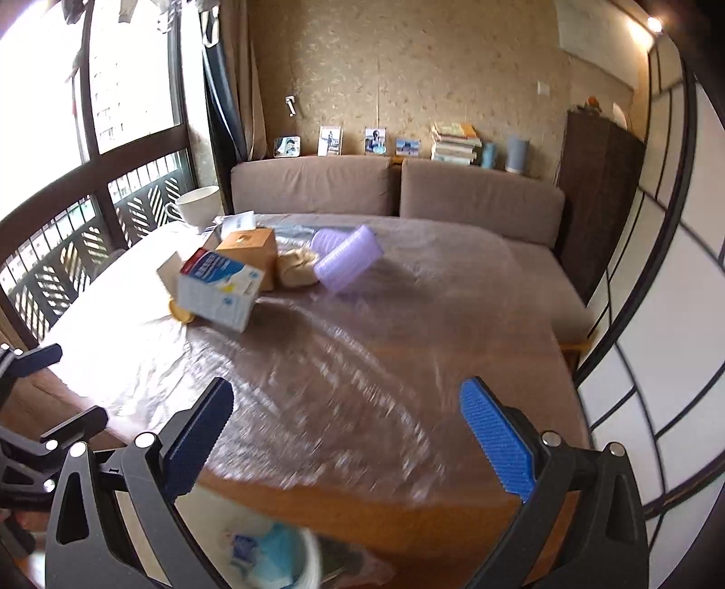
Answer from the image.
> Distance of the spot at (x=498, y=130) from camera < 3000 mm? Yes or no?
Yes
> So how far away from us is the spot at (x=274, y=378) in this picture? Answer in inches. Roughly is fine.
Roughly 9 in from the viewpoint.
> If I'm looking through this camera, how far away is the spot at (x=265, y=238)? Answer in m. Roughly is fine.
That's 0.29 m.
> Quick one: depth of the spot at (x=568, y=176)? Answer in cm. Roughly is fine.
Close to 114 cm.
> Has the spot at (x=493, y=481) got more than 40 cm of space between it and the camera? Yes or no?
No
